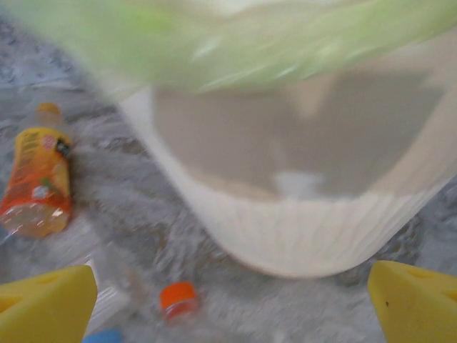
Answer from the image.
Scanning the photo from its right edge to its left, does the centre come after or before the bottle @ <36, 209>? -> before
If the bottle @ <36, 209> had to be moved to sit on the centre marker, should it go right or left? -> right
